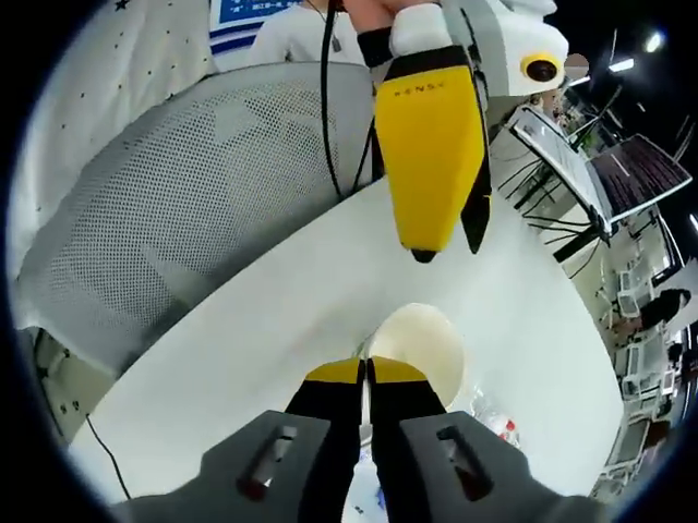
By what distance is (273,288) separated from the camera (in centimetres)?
20.9

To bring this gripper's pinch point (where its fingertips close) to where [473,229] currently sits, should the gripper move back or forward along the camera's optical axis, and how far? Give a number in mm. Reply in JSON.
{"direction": "forward", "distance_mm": 33}

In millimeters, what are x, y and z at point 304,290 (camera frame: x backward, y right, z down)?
(-216, -54, 36)

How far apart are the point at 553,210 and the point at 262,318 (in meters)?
2.208

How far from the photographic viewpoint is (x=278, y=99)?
0.169m

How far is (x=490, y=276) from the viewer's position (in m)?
0.281

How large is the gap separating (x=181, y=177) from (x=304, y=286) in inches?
6.19

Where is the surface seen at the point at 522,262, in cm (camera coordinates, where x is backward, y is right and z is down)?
(-31.6, 27.1, 1.4)

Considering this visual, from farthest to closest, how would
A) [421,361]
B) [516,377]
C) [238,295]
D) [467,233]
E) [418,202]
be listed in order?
[516,377] > [238,295] > [467,233] > [421,361] > [418,202]

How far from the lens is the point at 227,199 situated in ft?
0.632

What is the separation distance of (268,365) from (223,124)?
0.705 ft

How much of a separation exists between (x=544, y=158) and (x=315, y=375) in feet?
1.352

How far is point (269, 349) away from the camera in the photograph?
18.2 centimetres

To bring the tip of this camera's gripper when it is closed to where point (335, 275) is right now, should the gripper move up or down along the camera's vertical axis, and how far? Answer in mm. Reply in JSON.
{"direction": "up", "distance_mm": 34}

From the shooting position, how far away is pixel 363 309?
22.1cm

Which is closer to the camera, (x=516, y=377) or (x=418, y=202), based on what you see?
(x=418, y=202)

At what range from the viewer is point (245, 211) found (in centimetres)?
21.5

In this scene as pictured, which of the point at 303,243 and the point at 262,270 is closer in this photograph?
the point at 262,270

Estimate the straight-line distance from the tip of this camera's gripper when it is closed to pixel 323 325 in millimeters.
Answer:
90

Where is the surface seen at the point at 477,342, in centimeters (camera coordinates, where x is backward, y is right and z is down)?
(-23.2, 13.7, 10.5)

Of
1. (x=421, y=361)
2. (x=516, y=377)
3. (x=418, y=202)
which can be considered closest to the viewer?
(x=418, y=202)

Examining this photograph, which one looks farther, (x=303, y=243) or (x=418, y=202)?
(x=303, y=243)

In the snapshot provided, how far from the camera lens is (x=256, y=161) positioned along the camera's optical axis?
0.193m

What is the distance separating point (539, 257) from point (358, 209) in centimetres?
34.8

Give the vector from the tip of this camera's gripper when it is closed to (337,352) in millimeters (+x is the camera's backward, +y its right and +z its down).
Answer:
(-68, -32, 35)

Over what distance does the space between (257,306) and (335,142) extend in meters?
0.193

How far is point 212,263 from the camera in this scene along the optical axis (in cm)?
21.4
